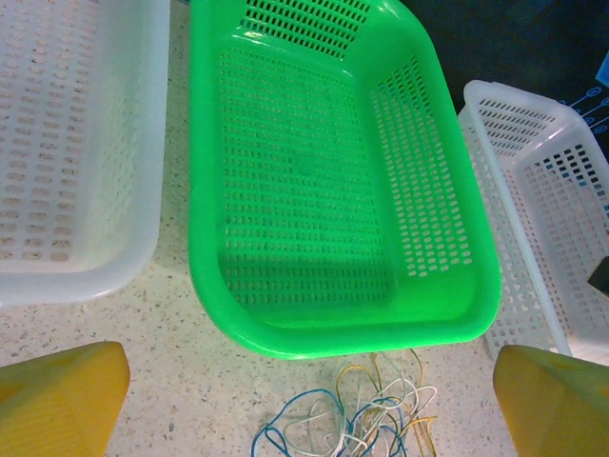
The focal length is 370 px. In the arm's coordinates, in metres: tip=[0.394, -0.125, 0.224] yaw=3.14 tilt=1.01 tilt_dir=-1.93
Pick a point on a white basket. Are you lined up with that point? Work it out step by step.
White basket: pixel (83, 62)
Spot straight below the gripper: (165, 386)
Gap right in the image ≈ -0.110 m
Gap up in the image ≈ 0.247 m
Image right, in the arm's axes = (cos(yaw), sin(yaw)) = (cos(3.14), sin(3.14)) = (-1.000, 0.002)
Image up, in the arm's axes = (-sin(yaw), cos(yaw)) = (-0.002, -1.000)
Move = gap right * image right + gap up * image up = -0.110 * (-1.000, 0.002) + 0.247 * (-0.002, -1.000) = (0.110, -0.247) m
Goal = tip + move = (0.394, -0.125) + (0.110, -0.247) = (0.504, -0.372) m
Distance to move = sqrt(0.110^2 + (-0.247)^2) = 0.270 m
Lined up (within 0.02 m)? 0.270 >= 0.02, so no
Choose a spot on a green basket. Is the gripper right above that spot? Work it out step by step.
Green basket: pixel (341, 240)
Spot straight below the gripper: (165, 386)
Gap right in the image ≈ 0.146 m
Gap up in the image ≈ 0.139 m
Image right, in the arm's axes = (cos(yaw), sin(yaw)) = (cos(3.14), sin(3.14)) = (-1.000, 0.002)
Image up, in the arm's axes = (-sin(yaw), cos(yaw)) = (-0.002, -1.000)
Move = gap right * image right + gap up * image up = 0.146 * (-1.000, 0.002) + 0.139 * (-0.002, -1.000) = (-0.146, -0.139) m
Goal = tip + move = (0.394, -0.125) + (-0.146, -0.139) = (0.248, -0.264) m
Distance to move = sqrt((-0.146)^2 + (-0.139)^2) = 0.202 m
Lined up (within 0.02 m)? 0.202 >= 0.02, so no
